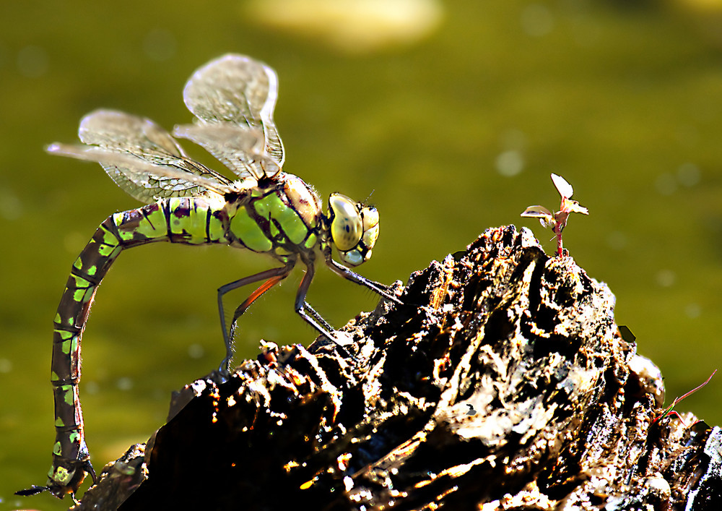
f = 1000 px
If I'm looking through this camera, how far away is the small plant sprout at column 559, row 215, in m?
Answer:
Maybe 0.127 m.
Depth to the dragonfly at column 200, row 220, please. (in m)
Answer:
Depth: 0.134 m.
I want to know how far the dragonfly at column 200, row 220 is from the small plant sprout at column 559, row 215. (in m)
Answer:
It comes to 0.047 m.
